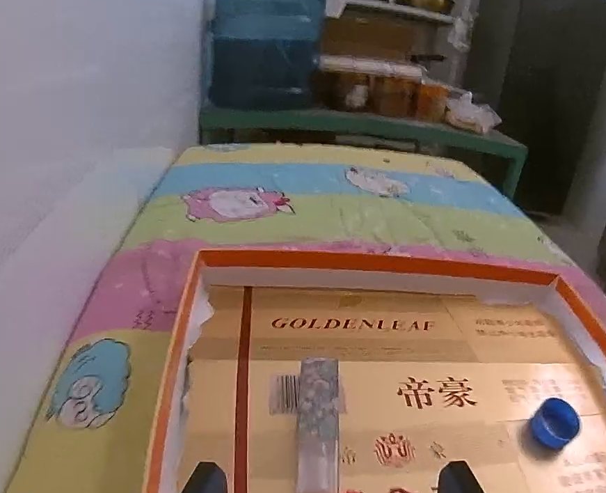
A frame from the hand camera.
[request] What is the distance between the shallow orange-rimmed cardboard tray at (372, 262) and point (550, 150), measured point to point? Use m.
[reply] 2.10 m
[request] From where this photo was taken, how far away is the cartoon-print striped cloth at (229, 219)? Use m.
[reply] 0.43 m
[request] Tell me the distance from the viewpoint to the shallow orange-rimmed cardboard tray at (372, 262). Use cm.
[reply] 31 cm
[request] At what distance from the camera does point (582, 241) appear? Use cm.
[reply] 193 cm
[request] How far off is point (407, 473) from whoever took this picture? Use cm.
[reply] 18 cm
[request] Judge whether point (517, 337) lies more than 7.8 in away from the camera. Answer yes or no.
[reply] Yes
